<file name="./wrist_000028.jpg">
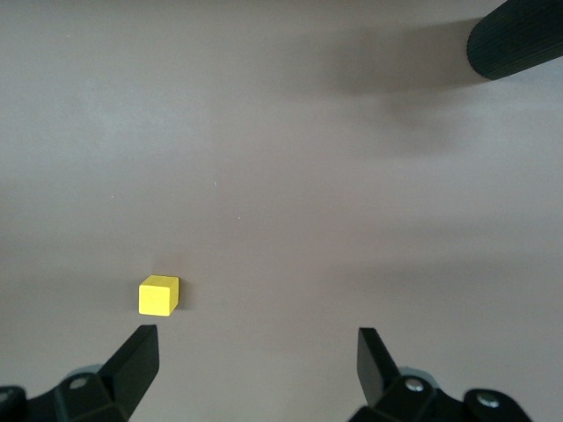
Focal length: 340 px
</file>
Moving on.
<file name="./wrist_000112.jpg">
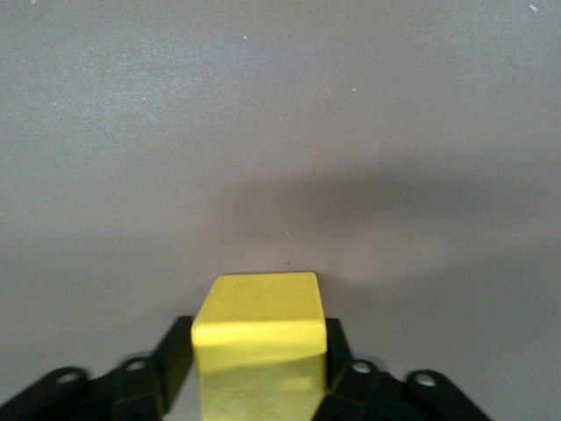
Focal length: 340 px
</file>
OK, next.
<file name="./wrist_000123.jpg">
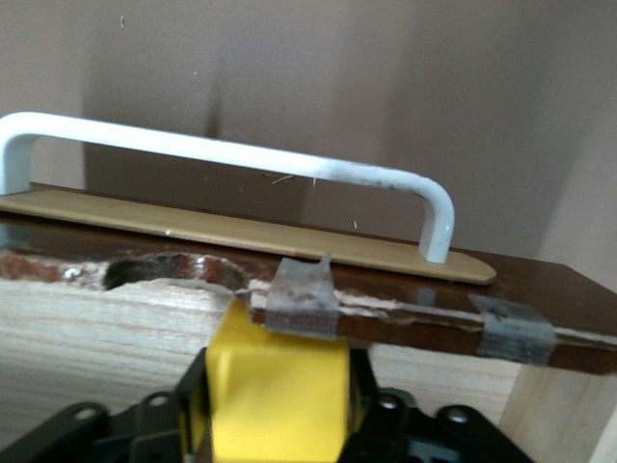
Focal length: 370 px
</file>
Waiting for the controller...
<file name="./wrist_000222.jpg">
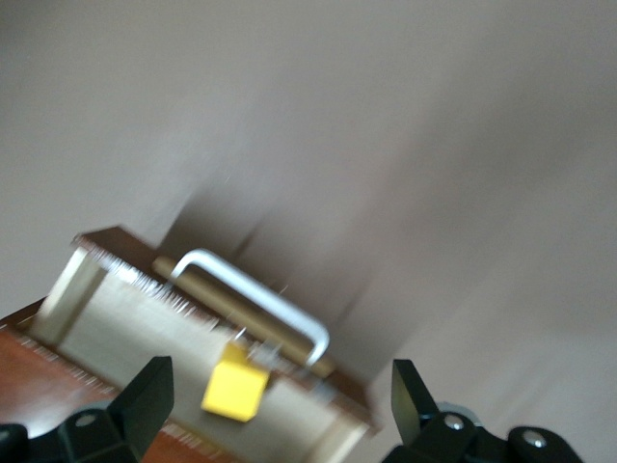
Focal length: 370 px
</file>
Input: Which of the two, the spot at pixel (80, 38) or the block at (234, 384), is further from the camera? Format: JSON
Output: {"answer": "spot at pixel (80, 38)"}
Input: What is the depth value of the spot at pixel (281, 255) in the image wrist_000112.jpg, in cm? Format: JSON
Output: {"answer_cm": 16.6}
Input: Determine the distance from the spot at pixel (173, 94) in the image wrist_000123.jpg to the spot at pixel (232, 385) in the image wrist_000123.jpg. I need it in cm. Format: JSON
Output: {"answer_cm": 21.6}
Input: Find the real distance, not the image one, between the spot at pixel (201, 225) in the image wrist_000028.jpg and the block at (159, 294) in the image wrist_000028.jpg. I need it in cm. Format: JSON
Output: {"answer_cm": 12.8}
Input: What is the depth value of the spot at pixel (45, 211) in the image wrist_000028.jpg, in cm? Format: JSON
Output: {"answer_cm": 56.4}
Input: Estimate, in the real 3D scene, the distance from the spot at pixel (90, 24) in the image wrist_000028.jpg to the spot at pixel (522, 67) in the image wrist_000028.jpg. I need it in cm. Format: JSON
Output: {"answer_cm": 63.0}
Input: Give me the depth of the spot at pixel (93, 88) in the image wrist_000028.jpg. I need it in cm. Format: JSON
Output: {"answer_cm": 53.2}
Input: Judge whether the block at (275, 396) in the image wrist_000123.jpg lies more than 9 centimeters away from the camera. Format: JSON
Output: {"answer": true}
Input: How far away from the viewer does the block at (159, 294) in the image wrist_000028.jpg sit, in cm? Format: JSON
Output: {"answer_cm": 53.3}
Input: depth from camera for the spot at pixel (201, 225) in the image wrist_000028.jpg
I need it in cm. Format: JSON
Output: {"answer_cm": 56.7}
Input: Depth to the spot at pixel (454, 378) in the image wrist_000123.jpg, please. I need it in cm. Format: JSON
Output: {"answer_cm": 18.7}
